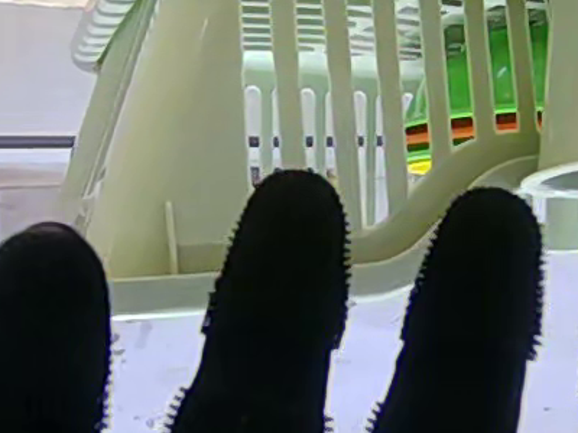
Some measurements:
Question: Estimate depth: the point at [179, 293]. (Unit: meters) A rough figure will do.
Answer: 0.26 m

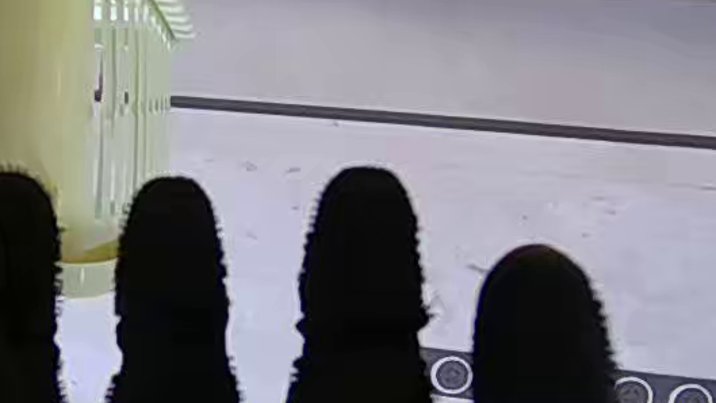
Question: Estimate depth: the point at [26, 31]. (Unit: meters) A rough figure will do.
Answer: 0.23 m

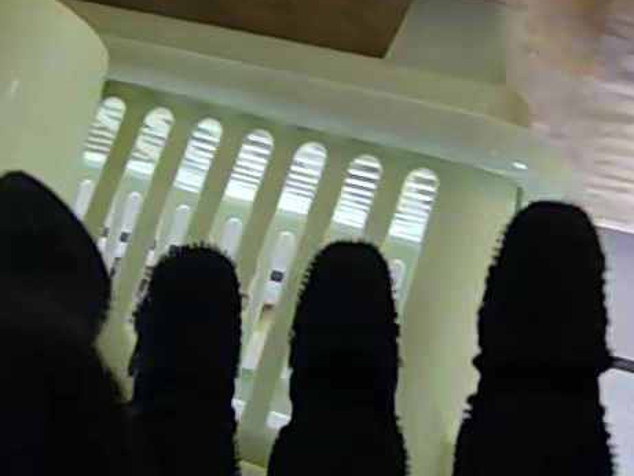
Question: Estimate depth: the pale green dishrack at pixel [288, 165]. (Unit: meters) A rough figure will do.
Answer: 0.27 m

